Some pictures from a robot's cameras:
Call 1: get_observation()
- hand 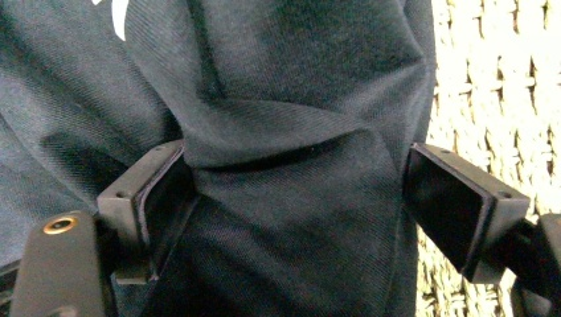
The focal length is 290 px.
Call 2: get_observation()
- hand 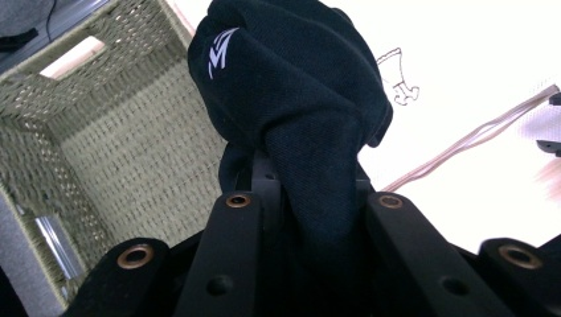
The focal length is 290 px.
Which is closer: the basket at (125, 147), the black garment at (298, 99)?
black garment
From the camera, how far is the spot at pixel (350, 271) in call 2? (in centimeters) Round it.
8
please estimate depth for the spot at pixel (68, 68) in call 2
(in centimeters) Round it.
34
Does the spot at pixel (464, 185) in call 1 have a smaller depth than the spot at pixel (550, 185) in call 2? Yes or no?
yes
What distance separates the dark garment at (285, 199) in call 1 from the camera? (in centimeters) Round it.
8
